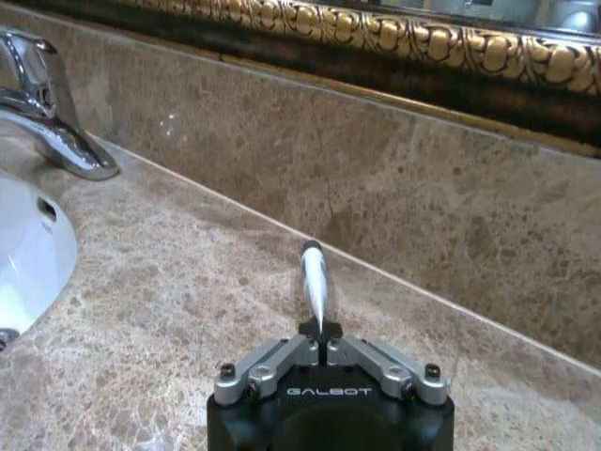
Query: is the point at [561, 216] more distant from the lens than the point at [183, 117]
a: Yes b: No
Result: b
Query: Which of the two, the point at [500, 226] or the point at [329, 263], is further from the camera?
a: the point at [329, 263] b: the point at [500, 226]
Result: a
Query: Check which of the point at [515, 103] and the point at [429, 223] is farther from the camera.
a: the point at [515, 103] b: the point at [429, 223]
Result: b
